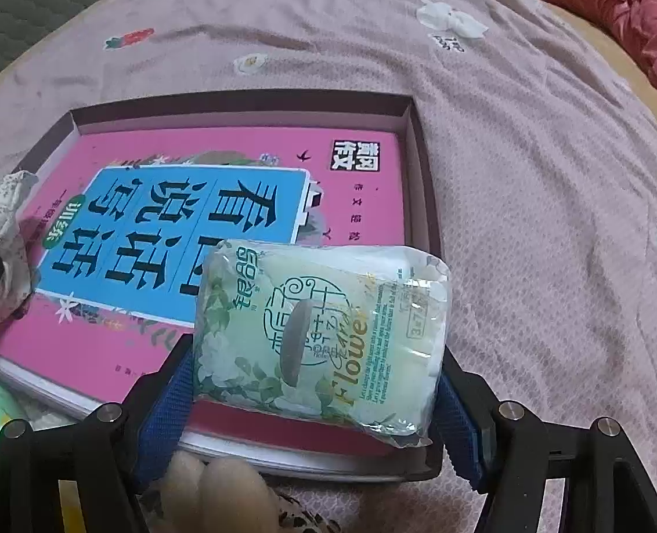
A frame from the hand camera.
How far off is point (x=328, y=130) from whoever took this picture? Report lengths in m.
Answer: 0.242 m
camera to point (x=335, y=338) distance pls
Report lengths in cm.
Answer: 9.4 cm
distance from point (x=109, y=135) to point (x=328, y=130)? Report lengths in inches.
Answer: 7.5 in
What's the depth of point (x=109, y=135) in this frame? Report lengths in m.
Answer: 0.255 m
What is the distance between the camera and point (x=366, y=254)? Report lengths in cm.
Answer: 10.1 cm
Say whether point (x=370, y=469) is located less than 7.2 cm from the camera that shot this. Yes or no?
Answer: no
